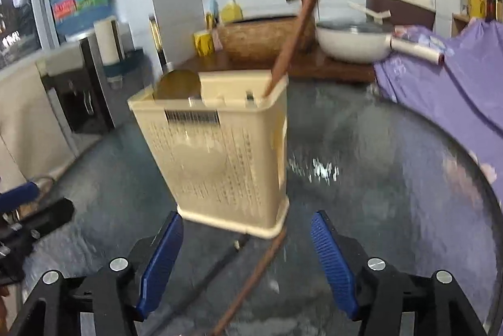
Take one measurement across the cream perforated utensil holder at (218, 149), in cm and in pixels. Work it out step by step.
Actual span ~ 17.4 cm
Opposite edges: (208, 72), (209, 224)
Span in the image = sqrt((209 - 208)**2 + (224 - 72)**2) = 152 px
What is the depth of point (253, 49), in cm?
81.5
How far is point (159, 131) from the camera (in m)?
0.23
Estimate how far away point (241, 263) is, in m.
0.24
